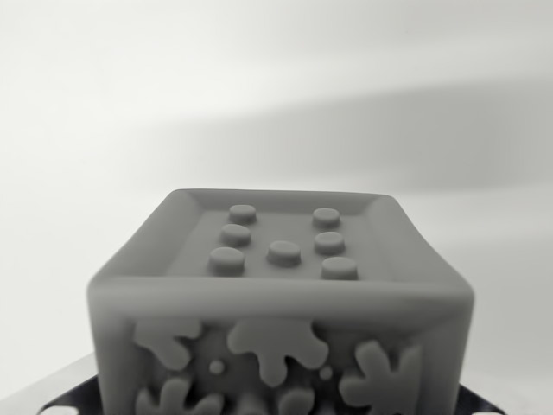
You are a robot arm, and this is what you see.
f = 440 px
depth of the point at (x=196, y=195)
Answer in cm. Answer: About 10.5 cm
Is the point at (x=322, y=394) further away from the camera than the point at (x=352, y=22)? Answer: No
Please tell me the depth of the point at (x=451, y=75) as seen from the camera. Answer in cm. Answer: About 25.0 cm
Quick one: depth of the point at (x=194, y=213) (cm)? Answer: About 9.8 cm
